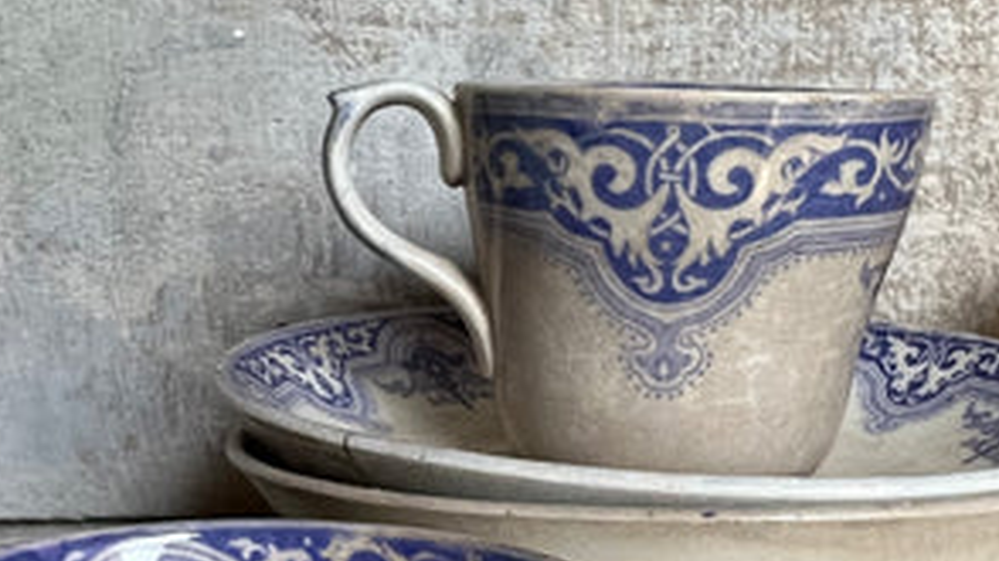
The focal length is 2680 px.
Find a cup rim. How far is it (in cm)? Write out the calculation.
Pixel: (705, 93)
Edges: (457, 86), (936, 103)
Span in pixels = sqrt((936 - 457)^2 + (103 - 86)^2) = 479 px
Real span ≈ 8.0 cm
Depth = focal length * real span / span in pixels = 2680 * 8.0 / 479 = 44.8 cm
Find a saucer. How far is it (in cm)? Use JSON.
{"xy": [766, 549], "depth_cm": 42.7}
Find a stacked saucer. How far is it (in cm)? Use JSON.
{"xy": [722, 549], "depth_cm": 42.7}
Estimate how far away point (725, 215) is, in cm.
45.2
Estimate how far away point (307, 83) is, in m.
0.552
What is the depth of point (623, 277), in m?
0.459
